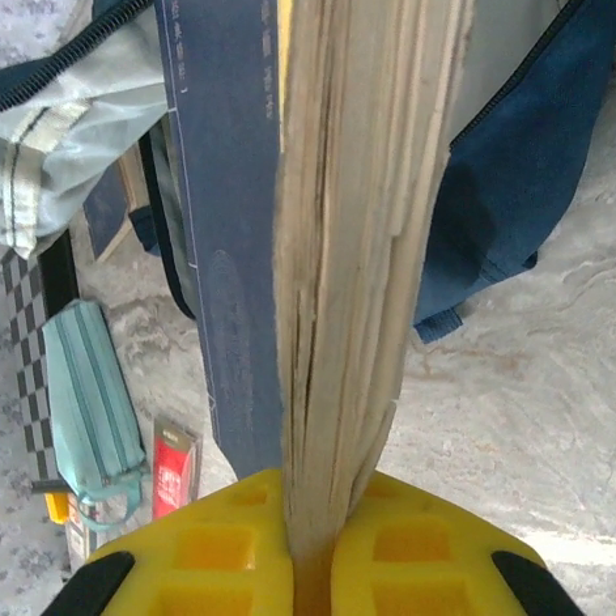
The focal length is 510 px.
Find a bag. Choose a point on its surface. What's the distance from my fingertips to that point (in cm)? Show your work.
Where the fingertips would meet: at (312, 496), depth ≈ 9.3 cm
Bag: at (100, 453), depth ≈ 54.1 cm
Ahead = object depth - fingertip depth = 54.1 - 9.3 = 44.8 cm
Right of the fingertips ≈ -22.1 cm
Down from the fingertips ≈ 12.5 cm
Distance = √(ahead² + right² + down²) = √(44.8² + (-22.1)² + 12.5²) = 51.5 cm
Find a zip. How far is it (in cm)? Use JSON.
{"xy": [128, 8], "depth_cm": 15.7}
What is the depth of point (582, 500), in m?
0.239
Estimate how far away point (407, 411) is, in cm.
30.8
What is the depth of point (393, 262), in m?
0.061
